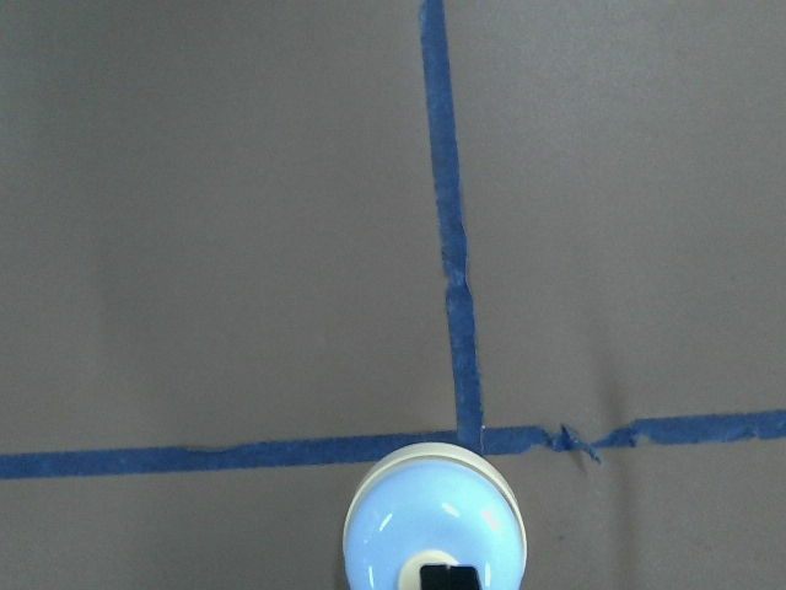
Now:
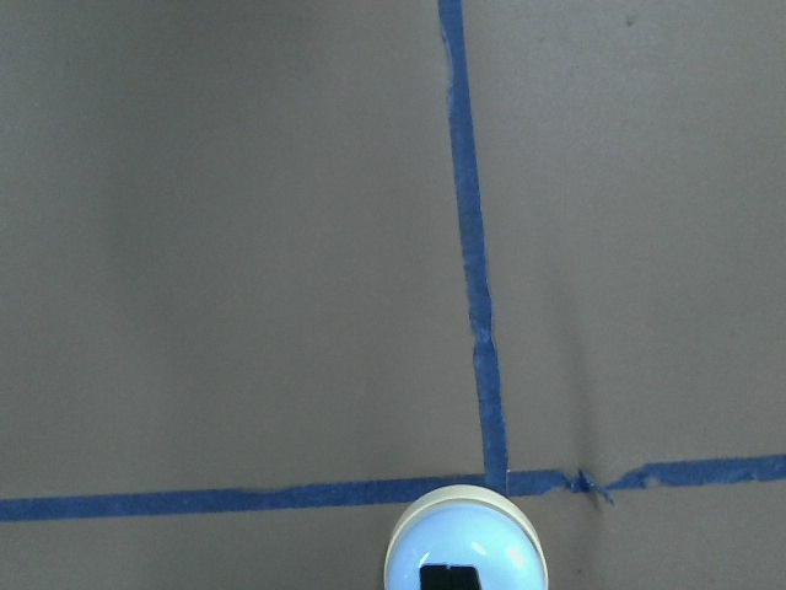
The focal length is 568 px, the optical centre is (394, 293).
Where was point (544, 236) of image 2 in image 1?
[526, 167]
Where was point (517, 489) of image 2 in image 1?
[493, 447]
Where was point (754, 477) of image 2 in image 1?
[755, 434]
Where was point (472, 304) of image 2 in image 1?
[445, 242]
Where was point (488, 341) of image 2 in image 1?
[462, 283]
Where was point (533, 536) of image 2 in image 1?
[510, 497]
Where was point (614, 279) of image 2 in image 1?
[603, 215]
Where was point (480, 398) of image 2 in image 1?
[453, 347]
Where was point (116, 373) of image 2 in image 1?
[48, 318]
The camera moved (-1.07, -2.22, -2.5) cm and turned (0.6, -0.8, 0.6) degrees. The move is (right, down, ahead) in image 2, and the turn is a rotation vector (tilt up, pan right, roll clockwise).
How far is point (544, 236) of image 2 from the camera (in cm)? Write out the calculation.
Same point in image 1: (526, 167)
Lens distortion: small
With the camera's turn undone = (526, 167) rotated by (-0.6, 0.8, -0.6) degrees = (533, 171)
Parallax in y = 171 − 236 = -65 px
Pixels from centre = 171 − 293 = -122 px
Depth = (focal length × move down − pixels from centre × move ahead) ÷ parallax = (568 × (-2.22) − (-122) × (-2.5)) ÷ (-65) = (-1260.96 − 305) ÷ (-65) = -1565.96 ÷ (-65) = 24.1 cm
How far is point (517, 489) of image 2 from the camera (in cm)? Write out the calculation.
Same point in image 1: (493, 447)
Lens distortion: small
With the camera's turn undone = (493, 447) rotated by (-0.6, 0.8, -0.6) degrees = (503, 453)
Parallax in y = 453 − 489 = -36 px
Pixels from centre = 453 − 293 = 160 px
Depth = (focal length × move down − pixels from centre × move ahead) ÷ parallax = (568 × (-2.22) − 160 × (-2.5)) ÷ (-36) = (-1260.96 − (-400)) ÷ (-36) = -860.96 ÷ (-36) = 23.9 cm
